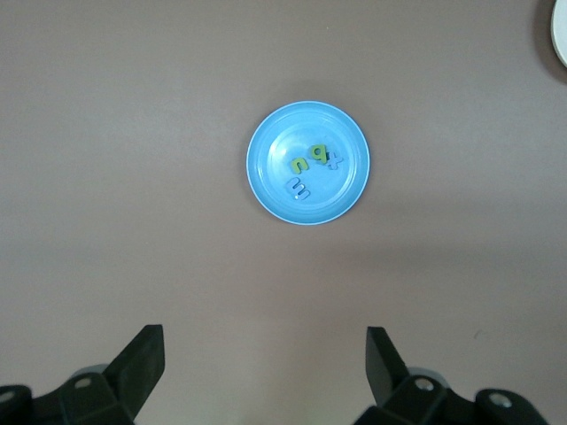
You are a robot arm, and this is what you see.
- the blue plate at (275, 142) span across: 20.0cm
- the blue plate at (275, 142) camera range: 57.1cm
